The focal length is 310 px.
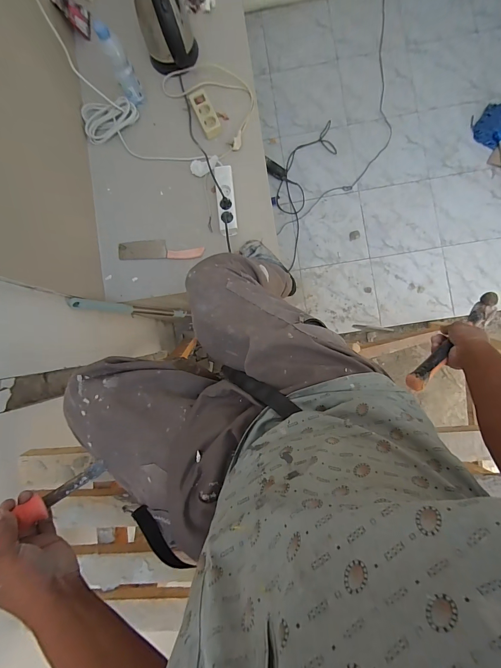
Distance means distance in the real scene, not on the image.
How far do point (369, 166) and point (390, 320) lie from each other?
87.1 centimetres

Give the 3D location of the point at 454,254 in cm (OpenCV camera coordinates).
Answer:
(111.8, -43.7, 169.0)

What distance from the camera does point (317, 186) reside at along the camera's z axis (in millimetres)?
1748

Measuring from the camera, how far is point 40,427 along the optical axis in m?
0.609

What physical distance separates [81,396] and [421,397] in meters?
1.771

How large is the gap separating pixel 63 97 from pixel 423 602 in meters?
1.638

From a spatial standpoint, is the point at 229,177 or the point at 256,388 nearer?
the point at 256,388

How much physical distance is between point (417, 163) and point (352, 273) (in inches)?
28.08

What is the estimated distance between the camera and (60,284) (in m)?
1.225

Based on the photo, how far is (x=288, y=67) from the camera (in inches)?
69.24

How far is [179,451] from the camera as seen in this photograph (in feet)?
1.414

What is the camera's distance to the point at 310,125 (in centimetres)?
173.9

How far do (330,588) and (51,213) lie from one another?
4.557 ft

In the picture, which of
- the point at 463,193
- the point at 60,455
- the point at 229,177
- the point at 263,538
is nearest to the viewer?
the point at 263,538

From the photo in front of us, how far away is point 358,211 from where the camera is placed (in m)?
1.727

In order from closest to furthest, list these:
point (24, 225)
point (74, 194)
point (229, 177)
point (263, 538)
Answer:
point (263, 538)
point (229, 177)
point (24, 225)
point (74, 194)

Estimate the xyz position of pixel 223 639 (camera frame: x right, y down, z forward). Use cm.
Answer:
(-1.6, 18.4, 18.6)

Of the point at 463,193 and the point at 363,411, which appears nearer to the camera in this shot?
the point at 363,411

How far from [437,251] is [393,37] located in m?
1.230

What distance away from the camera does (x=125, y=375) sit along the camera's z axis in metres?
0.477

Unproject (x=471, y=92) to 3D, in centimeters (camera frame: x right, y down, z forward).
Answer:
(119.6, -130.5, 166.6)

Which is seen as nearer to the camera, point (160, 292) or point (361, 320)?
point (160, 292)

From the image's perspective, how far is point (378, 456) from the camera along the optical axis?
0.297 metres
